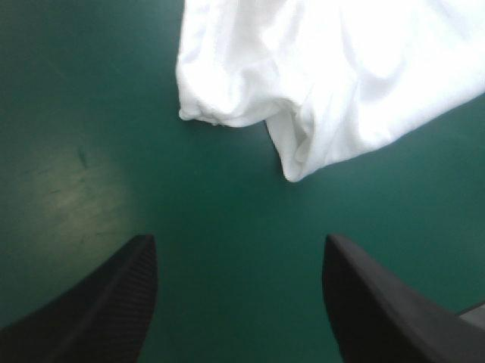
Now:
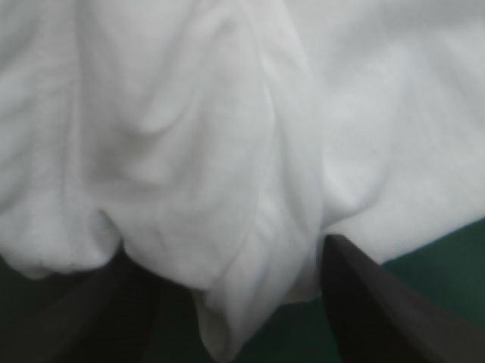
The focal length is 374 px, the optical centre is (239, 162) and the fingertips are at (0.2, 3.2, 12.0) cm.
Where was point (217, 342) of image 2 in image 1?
[295, 170]
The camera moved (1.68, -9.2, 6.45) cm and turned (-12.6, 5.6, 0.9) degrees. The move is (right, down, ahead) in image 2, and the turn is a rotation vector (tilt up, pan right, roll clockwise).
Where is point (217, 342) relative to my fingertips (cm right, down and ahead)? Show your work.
In image 1: (295, 170)
Lens distortion: small
Without the rotation = (295, 170) rotated by (12.6, -5.6, -0.9) degrees = (258, 86)
Parallax in y = 86 - 342 = -256 px
Pixels from centre = 86 - 162 = -76 px
Depth = (focal length · move down - pixels from centre · move ahead) / parallax = (374 · (-9.2) - (-76) · 6.45) / (-256) = (-3440.8 - (-490.2)) / (-256) = -2950.6 / (-256) = 11.5 cm
Right of the camera = (x - centre x) · depth / focal length = (217 - 239) · 11.5 / 374 = -0.7 cm
Down from the camera = (y - centre y) · depth / focal length = (342 - 162) · 11.5 / 374 = 5.5 cm
Offset = (right, down, depth) - fingertips = (-0.7, 5.5, 11.5) - (0.2, 3.2, 12.0) = (-0.9, 2.3, -0.5) cm
Between the fingers? no
